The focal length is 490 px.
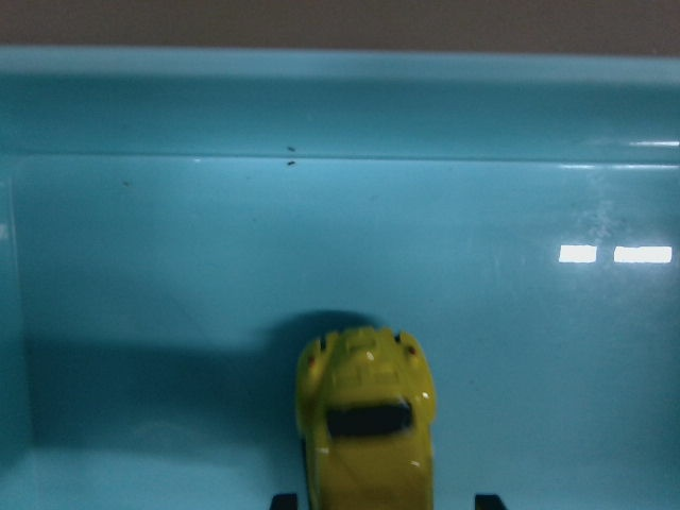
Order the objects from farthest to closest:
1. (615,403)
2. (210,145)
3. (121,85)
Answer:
(615,403) → (210,145) → (121,85)

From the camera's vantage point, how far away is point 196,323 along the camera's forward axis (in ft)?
0.59

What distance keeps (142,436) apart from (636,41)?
0.23 m

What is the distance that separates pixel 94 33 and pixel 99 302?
95mm

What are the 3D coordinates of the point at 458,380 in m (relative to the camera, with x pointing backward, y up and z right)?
(-0.183, -0.048, 0.044)

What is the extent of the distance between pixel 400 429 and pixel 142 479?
0.11 m

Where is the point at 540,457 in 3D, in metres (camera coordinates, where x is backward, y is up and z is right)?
(-0.188, -0.078, 0.076)

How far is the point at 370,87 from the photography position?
0.12 meters

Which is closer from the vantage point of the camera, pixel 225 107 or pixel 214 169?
pixel 225 107

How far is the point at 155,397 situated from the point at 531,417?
14.2cm

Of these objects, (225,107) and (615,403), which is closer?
(225,107)

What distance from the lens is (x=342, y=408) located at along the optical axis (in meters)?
0.14

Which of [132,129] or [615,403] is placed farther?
[615,403]

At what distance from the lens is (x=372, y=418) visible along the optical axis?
141mm

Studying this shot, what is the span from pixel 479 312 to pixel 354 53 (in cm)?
10.3

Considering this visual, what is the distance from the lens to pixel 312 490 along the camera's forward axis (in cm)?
14.9

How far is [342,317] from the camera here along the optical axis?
18.1 centimetres

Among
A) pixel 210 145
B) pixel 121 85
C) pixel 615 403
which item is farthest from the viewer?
pixel 615 403

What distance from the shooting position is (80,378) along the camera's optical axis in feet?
0.60

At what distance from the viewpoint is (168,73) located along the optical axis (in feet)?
0.38

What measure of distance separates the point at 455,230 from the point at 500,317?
0.04m

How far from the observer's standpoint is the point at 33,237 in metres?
0.18

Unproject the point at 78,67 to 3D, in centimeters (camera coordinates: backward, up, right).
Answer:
(-11.7, 4.4, -6.3)
